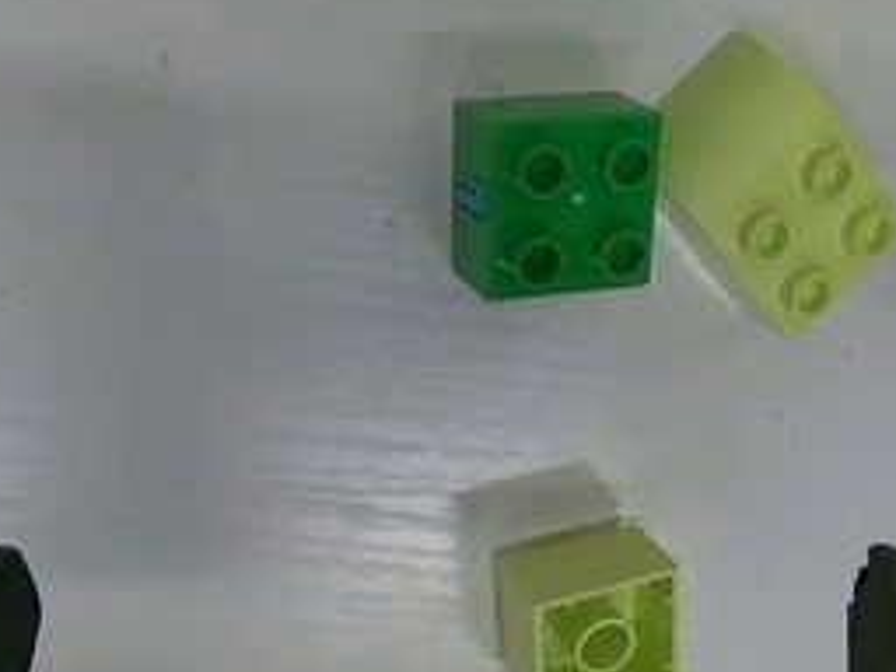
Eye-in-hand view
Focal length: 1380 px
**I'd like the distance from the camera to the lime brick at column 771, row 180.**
~24.7 cm.

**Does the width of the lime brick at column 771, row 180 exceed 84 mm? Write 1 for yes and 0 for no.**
0

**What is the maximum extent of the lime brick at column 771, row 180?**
~5.1 cm.

